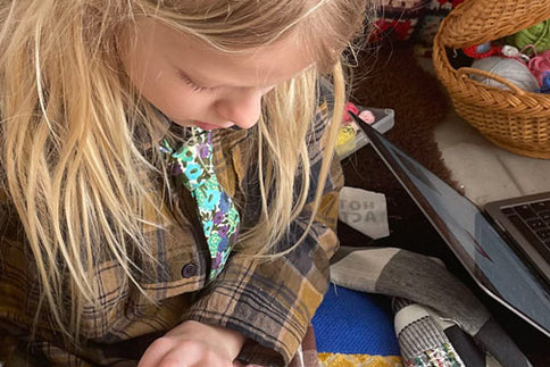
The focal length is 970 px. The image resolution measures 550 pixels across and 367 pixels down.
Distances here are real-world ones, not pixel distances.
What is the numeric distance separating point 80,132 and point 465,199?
560mm

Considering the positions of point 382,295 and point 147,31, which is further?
point 382,295

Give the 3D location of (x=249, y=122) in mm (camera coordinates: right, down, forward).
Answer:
(-20, -47, 756)

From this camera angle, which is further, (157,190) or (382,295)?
(382,295)

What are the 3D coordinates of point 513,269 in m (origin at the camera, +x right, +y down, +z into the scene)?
(0.25, 0.09, 1.06)

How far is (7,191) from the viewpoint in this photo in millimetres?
806

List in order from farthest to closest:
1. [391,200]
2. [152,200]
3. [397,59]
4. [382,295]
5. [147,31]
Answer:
1. [397,59]
2. [391,200]
3. [382,295]
4. [152,200]
5. [147,31]

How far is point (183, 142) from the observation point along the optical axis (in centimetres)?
85

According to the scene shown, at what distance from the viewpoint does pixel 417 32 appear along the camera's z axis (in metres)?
1.53

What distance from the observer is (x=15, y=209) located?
84 cm

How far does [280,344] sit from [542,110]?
518 mm

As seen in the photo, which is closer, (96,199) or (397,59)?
(96,199)

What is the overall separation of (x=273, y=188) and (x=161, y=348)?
20 cm

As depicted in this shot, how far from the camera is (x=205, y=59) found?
0.70 m

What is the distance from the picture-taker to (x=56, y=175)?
0.78 m

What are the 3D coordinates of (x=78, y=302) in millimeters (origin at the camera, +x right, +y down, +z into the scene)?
(-175, 106, 858)

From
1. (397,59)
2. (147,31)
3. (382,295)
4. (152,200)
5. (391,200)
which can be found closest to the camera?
(147,31)

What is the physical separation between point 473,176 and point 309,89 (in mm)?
454

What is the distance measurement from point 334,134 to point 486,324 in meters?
0.24

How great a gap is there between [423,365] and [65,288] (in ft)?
1.15

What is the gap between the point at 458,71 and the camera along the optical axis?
1.31 meters

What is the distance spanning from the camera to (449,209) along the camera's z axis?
109 centimetres

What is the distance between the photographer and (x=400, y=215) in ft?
4.09
